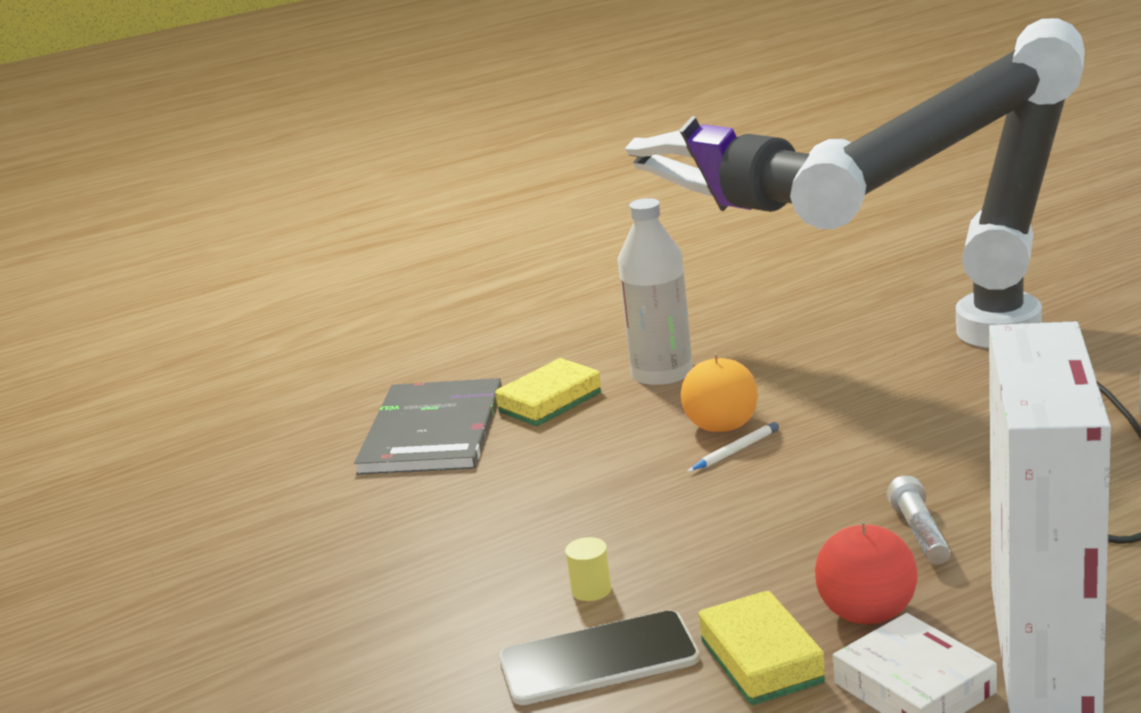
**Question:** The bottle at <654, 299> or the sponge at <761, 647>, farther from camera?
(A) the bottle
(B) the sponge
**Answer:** A

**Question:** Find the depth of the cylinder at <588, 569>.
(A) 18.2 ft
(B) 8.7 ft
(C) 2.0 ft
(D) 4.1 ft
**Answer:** D

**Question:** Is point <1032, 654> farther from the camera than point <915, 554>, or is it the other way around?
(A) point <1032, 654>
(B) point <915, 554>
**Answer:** B

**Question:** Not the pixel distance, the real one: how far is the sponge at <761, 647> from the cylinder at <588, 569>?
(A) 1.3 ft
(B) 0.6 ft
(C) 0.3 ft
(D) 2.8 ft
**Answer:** B

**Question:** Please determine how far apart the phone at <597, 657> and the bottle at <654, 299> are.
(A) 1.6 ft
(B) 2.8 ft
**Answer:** A

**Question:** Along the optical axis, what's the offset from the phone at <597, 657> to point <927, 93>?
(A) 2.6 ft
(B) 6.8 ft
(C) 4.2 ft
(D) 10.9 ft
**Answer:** C

